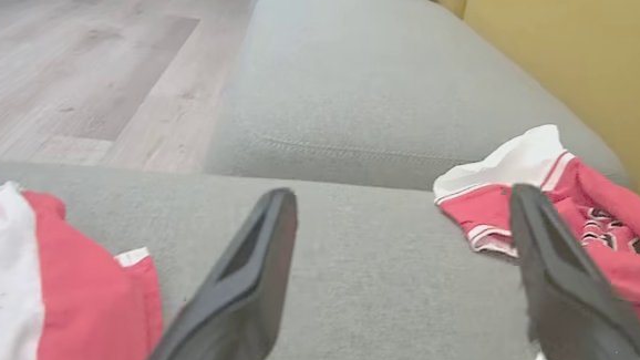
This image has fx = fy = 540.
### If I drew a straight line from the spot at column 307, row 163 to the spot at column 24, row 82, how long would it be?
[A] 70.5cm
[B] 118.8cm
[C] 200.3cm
[B]

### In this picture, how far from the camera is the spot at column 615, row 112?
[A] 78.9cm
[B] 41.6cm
[A]

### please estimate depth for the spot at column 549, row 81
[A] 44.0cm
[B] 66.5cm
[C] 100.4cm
[C]

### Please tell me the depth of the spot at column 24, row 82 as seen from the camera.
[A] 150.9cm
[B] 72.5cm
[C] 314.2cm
[A]

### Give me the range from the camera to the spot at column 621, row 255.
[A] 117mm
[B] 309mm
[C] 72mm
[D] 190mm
[B]

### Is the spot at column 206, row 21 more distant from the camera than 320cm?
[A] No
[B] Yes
[A]

